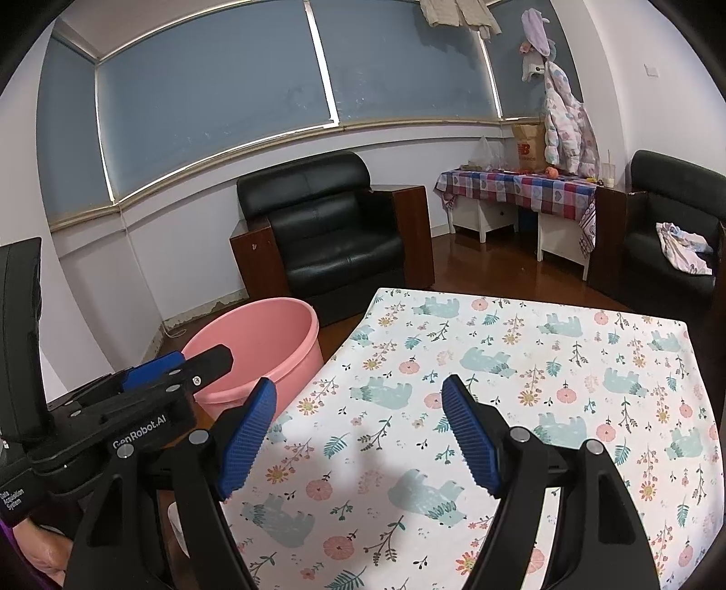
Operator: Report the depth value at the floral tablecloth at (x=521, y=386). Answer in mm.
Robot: 245 mm
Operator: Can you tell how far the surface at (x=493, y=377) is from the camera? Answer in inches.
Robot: 10 in
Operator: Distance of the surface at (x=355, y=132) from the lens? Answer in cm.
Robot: 159 cm
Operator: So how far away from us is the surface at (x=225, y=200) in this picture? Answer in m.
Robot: 1.52 m
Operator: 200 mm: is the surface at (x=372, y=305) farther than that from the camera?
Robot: Yes
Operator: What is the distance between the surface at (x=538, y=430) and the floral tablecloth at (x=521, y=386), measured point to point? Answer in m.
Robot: 0.06 m
